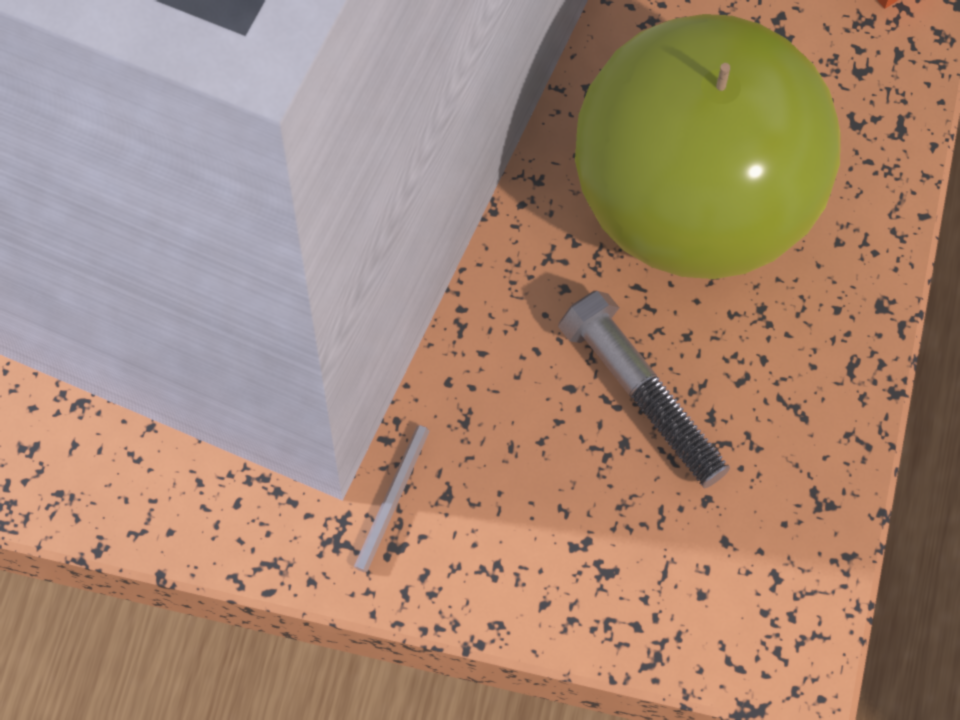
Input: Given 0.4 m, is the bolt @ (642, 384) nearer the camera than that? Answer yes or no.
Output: No
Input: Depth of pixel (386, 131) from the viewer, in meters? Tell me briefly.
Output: Depth: 0.465 m.
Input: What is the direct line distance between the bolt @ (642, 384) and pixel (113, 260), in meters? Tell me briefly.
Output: ~0.167 m
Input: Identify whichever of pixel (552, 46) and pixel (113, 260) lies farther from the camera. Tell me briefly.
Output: My answer is pixel (552, 46).
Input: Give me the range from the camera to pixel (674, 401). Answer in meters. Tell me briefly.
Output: 0.588 m.
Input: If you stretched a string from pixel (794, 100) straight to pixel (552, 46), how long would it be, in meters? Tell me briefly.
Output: Roughly 0.089 m.
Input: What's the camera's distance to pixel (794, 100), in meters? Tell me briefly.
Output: That's 0.563 m.
